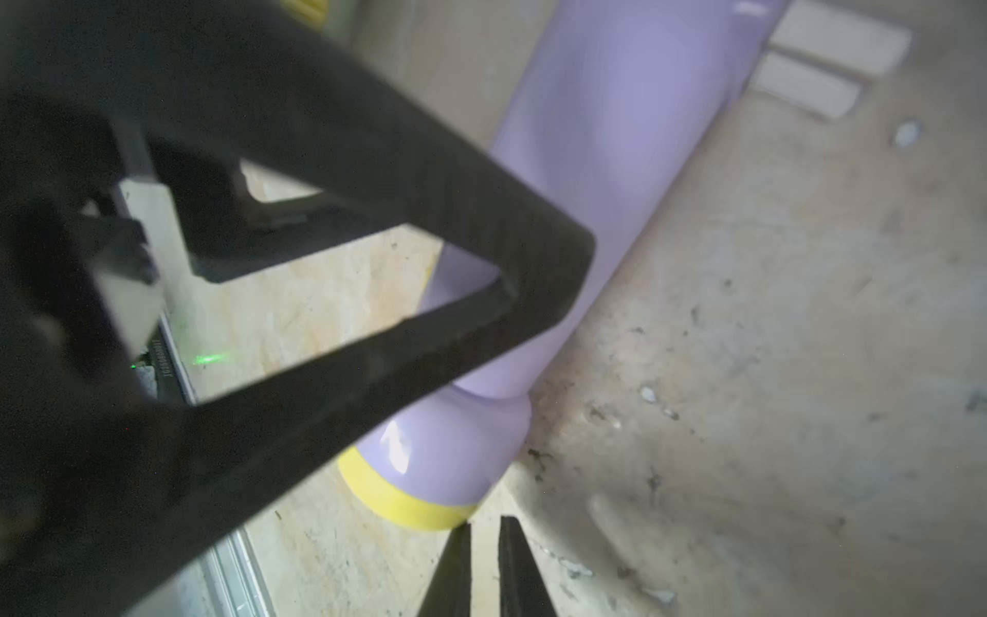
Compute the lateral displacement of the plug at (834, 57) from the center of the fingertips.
6.4 cm to the right
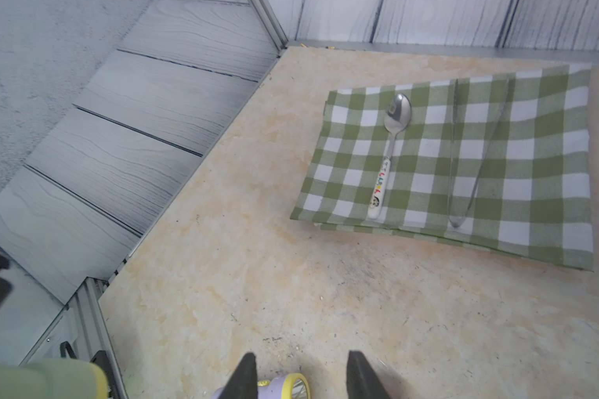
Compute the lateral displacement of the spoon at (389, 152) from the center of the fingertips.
11.4 cm to the right
